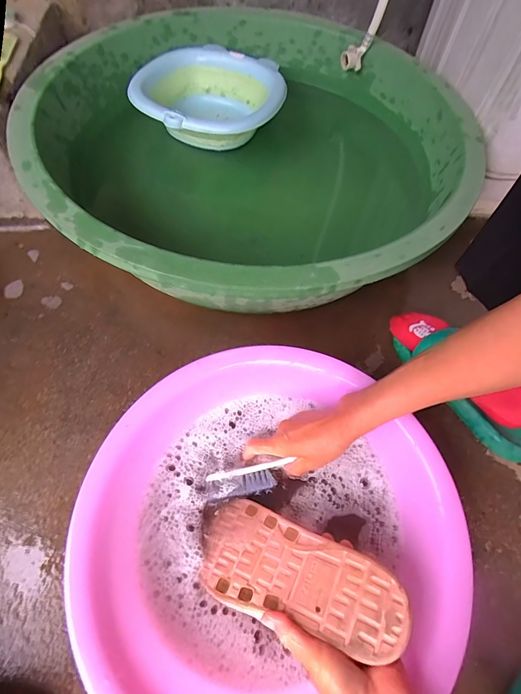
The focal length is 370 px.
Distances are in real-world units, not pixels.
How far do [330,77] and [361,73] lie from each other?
0.253 feet

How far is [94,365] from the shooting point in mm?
578

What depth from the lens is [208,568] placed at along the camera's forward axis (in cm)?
41.3

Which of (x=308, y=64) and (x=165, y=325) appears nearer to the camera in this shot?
(x=165, y=325)

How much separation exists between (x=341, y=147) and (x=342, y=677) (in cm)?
97.8

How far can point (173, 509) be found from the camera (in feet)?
1.460

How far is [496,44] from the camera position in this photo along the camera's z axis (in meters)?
0.604

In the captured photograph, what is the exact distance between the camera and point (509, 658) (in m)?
0.420

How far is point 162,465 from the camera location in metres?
0.466

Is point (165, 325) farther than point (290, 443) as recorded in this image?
Yes

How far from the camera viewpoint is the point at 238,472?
1.497 feet

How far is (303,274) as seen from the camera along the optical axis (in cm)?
44.2

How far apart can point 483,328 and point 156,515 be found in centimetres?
40.1

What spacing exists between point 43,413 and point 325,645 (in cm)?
45.5

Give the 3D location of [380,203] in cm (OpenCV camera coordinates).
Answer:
(26.7, -31.8, 80.0)

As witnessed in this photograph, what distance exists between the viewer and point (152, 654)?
0.356 meters

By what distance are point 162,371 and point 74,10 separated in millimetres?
849

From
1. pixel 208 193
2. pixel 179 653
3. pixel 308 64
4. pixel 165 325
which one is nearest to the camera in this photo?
pixel 179 653

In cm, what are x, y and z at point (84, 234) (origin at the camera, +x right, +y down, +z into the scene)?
(-21.5, -13.8, 45.4)

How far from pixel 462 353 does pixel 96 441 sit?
1.550 feet

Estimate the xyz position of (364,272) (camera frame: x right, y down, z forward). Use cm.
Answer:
(12.9, -9.2, 45.0)

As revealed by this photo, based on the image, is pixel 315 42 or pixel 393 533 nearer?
pixel 393 533

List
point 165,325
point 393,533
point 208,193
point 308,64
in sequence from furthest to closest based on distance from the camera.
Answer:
1. point 308,64
2. point 208,193
3. point 165,325
4. point 393,533
